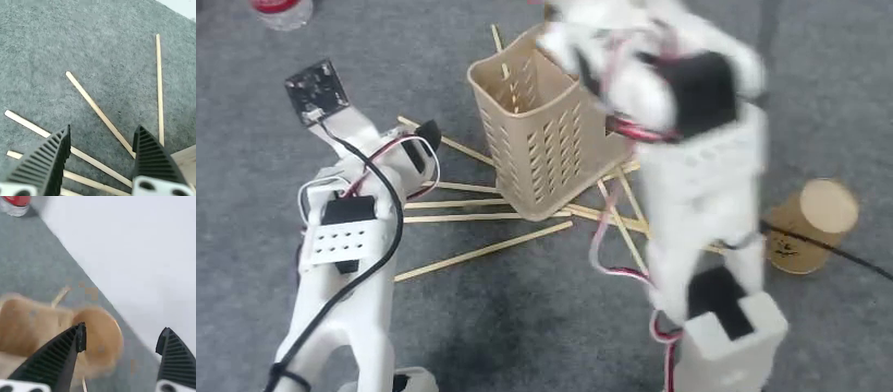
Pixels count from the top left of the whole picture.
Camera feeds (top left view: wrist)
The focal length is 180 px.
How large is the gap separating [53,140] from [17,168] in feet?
0.082

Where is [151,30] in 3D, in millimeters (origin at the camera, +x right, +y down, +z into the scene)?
(90, -116, 323)

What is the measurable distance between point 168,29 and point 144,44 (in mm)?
69

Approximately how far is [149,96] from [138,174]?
19.5 cm

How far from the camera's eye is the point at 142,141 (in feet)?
0.371

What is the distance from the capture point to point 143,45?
305 mm

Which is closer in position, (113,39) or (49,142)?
(49,142)

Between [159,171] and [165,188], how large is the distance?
0.045 feet

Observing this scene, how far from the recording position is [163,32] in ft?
1.083

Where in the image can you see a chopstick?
(98, 112)

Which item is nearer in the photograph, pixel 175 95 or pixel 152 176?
pixel 152 176

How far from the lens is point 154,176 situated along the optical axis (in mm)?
89

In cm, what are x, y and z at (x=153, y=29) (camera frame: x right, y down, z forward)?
(9.5, -11.8, 32.6)

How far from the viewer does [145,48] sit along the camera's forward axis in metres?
0.304

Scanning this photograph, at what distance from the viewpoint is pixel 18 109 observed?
20.3 cm

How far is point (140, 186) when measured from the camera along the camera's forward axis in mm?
78

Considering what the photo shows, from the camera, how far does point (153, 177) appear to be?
0.288ft

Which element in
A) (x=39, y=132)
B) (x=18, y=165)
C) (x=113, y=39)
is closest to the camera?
(x=18, y=165)
